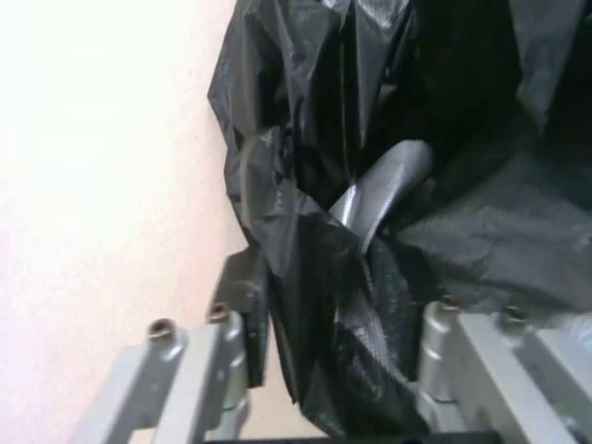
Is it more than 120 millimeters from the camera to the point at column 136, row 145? yes
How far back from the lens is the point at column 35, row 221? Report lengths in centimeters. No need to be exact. about 23 centimeters
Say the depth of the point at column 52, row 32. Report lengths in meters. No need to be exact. about 0.21 meters
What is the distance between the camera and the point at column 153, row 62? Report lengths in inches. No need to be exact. about 9 inches
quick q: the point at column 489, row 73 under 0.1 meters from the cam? no
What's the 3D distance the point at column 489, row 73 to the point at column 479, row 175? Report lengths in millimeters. about 35 millimeters
